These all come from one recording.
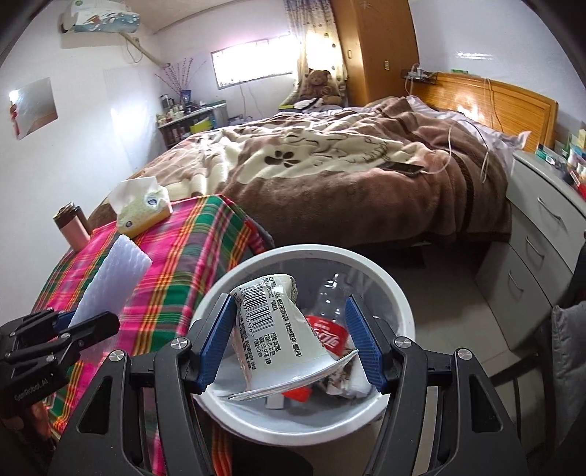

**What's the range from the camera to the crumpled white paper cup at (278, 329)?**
9.6 cm

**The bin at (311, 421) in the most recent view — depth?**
17.5 cm

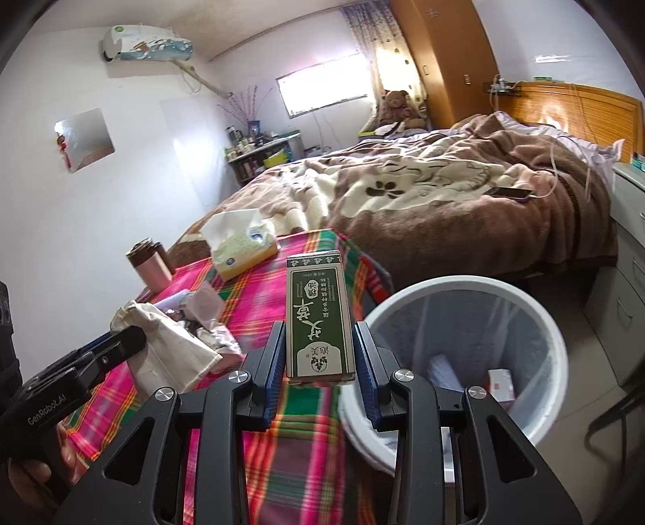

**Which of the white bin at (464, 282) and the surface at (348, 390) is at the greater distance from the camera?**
the white bin at (464, 282)

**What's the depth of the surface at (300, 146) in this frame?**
244.4 cm

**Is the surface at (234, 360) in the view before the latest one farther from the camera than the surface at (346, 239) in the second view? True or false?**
false

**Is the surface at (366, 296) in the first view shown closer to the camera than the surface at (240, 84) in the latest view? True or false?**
true

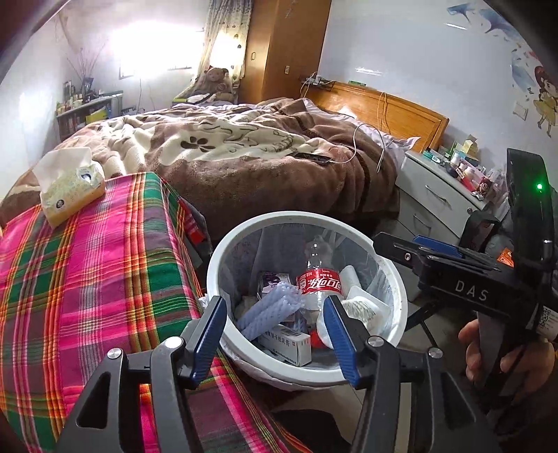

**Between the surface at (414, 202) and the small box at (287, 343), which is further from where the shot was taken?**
the surface at (414, 202)

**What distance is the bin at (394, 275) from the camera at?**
24.8 cm

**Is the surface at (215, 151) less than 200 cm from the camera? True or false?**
true

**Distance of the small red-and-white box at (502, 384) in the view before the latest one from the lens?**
22.0 cm

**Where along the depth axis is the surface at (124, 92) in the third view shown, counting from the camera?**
147.4 cm

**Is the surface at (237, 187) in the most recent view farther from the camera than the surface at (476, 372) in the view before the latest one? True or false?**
true

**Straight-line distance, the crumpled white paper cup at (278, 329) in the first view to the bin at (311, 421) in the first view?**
16.4 cm

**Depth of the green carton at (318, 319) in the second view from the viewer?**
11.0 cm

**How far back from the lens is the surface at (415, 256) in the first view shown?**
87.4 cm

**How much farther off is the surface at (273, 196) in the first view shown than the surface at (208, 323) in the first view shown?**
49.5 cm

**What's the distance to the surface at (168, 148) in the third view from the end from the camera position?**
218.1 cm

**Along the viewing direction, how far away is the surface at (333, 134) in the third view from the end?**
74.9 cm

